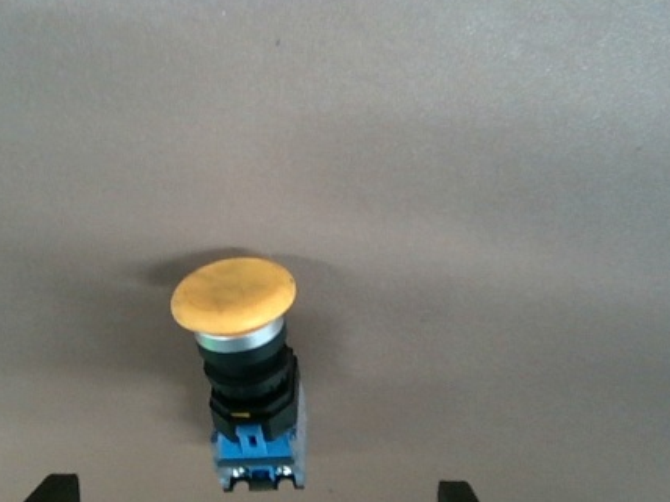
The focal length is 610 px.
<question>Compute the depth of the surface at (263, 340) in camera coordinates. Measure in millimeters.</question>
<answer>about 181 mm</answer>
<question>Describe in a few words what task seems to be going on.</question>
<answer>Possibly reaching for a push-button switch</answer>
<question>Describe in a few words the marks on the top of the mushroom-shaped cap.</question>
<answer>Faint dark smudges</answer>
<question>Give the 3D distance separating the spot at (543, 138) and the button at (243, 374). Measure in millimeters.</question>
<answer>about 127 mm</answer>
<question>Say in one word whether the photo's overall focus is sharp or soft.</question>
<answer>Soft</answer>
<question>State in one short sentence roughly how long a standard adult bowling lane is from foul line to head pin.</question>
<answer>A standard bowling lane is about 18 metres (60 feet) from the foul line to the head pin.</answer>
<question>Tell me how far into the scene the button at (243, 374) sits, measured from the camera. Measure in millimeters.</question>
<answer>about 186 mm</answer>
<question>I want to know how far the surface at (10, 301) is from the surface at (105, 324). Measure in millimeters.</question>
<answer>about 34 mm</answer>
